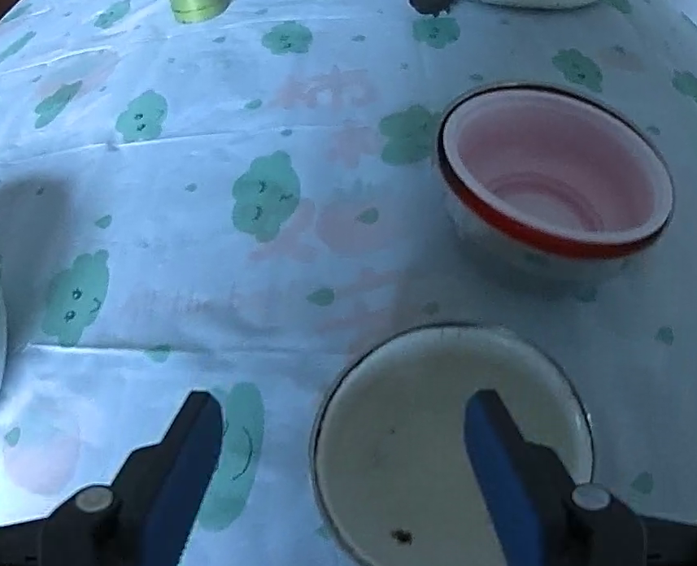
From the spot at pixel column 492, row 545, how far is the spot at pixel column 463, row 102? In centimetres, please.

21.5

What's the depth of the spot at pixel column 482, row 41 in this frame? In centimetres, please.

38.8

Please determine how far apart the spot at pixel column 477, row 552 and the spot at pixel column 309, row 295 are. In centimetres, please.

15.1

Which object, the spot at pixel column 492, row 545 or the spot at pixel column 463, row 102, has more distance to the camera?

spot at pixel column 463, row 102

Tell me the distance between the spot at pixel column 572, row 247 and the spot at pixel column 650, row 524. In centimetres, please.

13.6

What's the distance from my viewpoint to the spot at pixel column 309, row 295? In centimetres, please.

25.8

